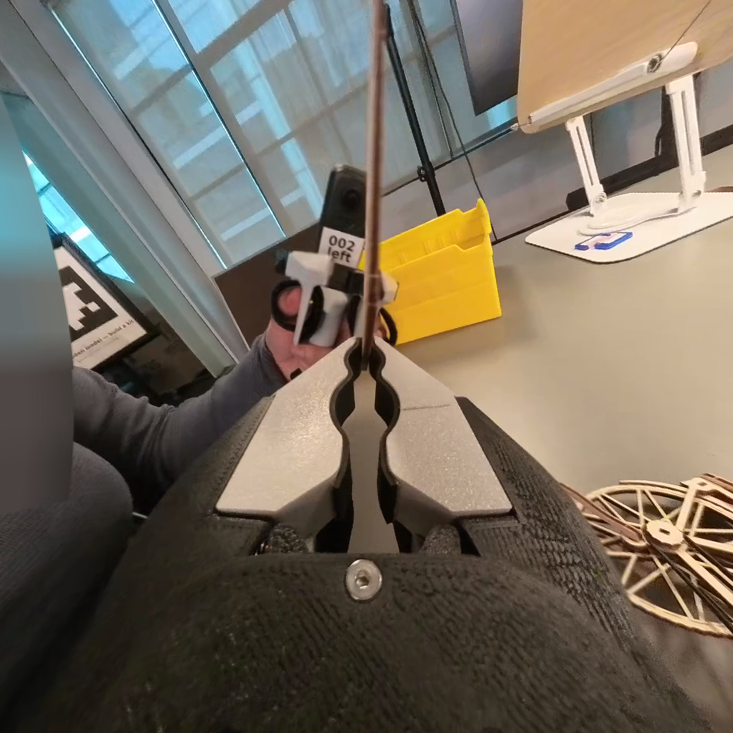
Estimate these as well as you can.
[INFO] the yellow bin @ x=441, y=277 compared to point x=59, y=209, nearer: The yellow bin @ x=441, y=277
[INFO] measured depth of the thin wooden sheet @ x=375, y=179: 116 millimetres
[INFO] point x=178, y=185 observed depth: 2726 millimetres
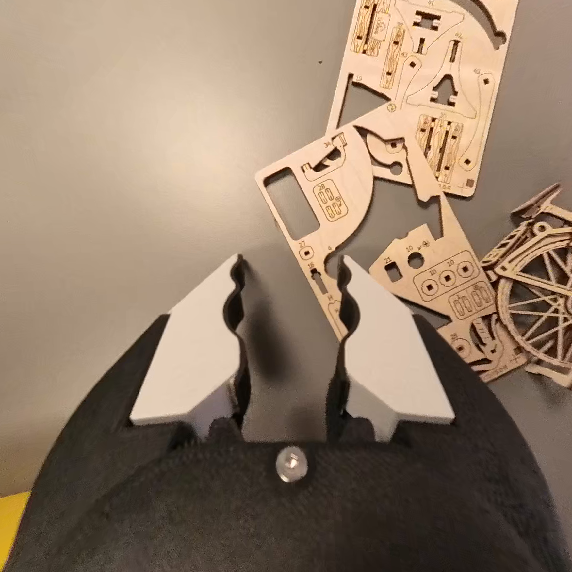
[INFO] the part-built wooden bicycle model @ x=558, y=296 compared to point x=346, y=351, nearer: Point x=346, y=351
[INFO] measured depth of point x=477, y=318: 149 millimetres
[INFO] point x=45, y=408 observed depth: 159 millimetres
